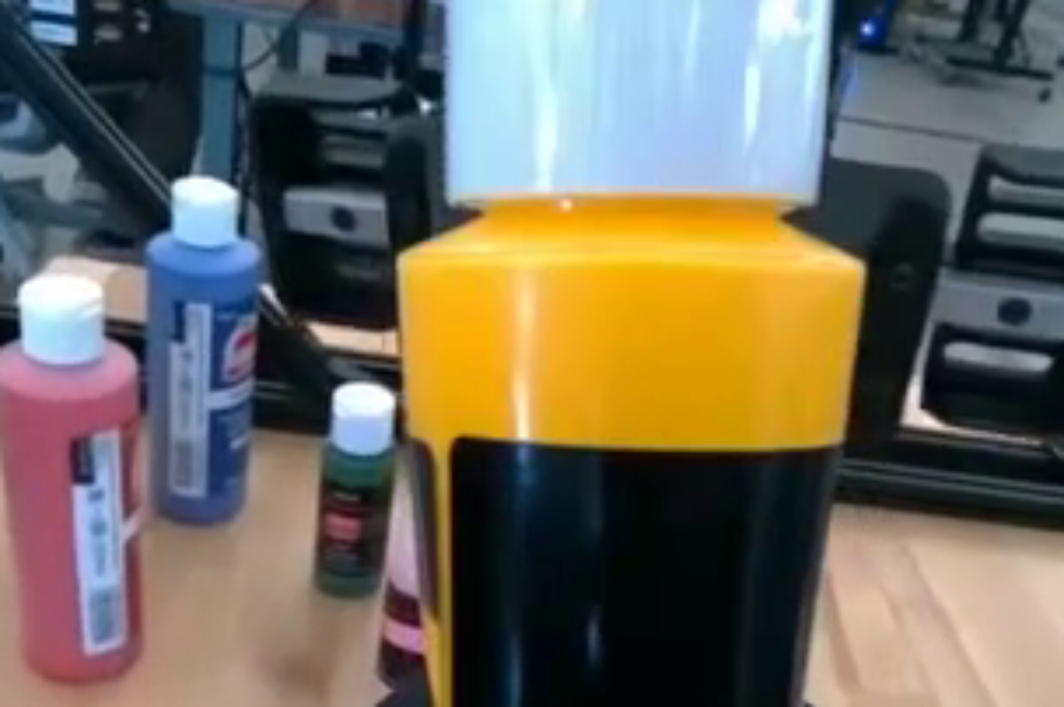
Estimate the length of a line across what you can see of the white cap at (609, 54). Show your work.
Physical size ≈ 2.5 cm
Opposite edges: (446, 54), (827, 54)
Apparent size = 827 - 446 = 381 px
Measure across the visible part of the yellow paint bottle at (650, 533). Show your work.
Physical size ≈ 2.8 cm
Opposite edges: (421, 533), (824, 533)
Apparent size = 824 - 421 = 403 px
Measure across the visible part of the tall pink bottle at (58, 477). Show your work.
Physical size ≈ 4.6 cm
Opposite edges: (3, 479), (133, 475)
Apparent size = sqrt((133 - 3)^2 + (479 - 475)^2) = 130 px
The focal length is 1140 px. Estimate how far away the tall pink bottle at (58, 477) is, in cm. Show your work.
Distance = focal length * physical size / apparent size = 1140 * 4.6 / 130 = 40.3 cm
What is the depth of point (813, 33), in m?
0.072
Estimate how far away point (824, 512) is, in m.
0.079
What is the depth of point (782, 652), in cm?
7.8
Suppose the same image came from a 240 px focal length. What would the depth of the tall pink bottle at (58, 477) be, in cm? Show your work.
Distance = focal length * physical size / apparent size = 240 * 4.6 / 130 = 8.5 cm
